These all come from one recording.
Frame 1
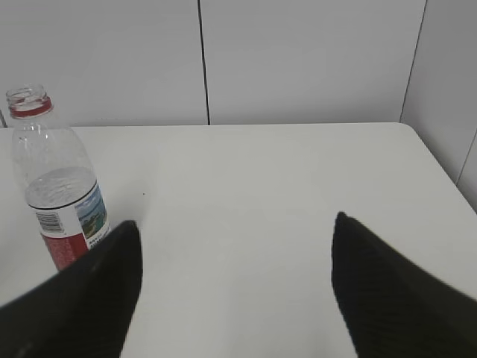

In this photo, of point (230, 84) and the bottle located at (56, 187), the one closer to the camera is the bottle located at (56, 187).
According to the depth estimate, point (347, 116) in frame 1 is 0.749 metres from the camera.
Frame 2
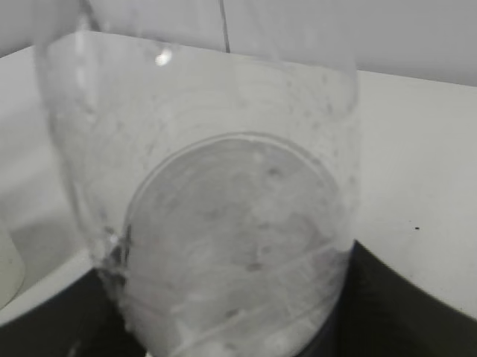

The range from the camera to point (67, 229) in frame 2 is 0.298 metres.
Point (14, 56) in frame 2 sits 0.748 metres from the camera.
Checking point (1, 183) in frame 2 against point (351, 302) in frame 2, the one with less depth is point (351, 302) in frame 2.
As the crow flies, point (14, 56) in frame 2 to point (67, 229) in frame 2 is 0.614 metres.
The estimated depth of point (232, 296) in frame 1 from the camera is 0.392 metres.
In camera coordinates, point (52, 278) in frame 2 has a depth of 0.257 metres.
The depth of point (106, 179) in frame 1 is 0.579 metres.
